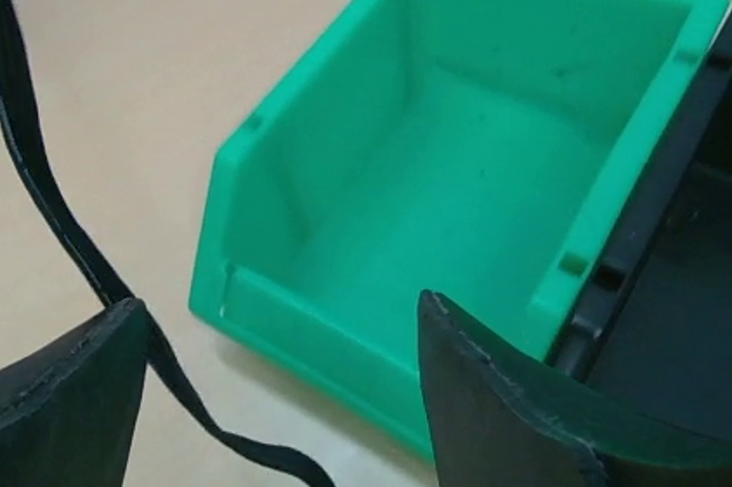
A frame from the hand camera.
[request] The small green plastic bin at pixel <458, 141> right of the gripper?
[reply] Yes.
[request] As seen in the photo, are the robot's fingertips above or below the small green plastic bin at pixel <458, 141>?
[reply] In the photo, the robot's fingertips are below the small green plastic bin at pixel <458, 141>.
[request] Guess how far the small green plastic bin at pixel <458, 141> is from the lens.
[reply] Looks like 31.0 centimetres.
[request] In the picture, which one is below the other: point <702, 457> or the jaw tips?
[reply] Point <702, 457> appears below the jaw tips in the picture.
